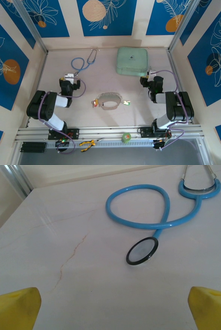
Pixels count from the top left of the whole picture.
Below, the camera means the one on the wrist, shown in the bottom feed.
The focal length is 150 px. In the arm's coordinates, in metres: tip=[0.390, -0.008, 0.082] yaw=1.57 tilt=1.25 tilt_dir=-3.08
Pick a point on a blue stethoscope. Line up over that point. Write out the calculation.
Blue stethoscope: at (139, 225)
Spot straight below the gripper: (126, 326)
Gap right in the picture ≈ 0.030 m
Gap up in the picture ≈ 0.128 m
Picture right, in the arm's axes = (cos(yaw), sin(yaw)) = (cos(1.57), sin(1.57)) = (0.001, 1.000)
Picture up, in the arm's axes = (-sin(yaw), cos(yaw)) = (-1.000, 0.001)
Move = gap right * picture right + gap up * picture up = 0.030 * (0.001, 1.000) + 0.128 * (-1.000, 0.001) = (-0.128, 0.030) m
Target = tip + move = (0.390, -0.008) + (-0.128, 0.030) = (0.262, 0.022) m
Length of the move = sqrt((-0.128)^2 + 0.030^2) = 0.131 m
Lined up already (within 0.02 m)? 0.131 >= 0.02, so no
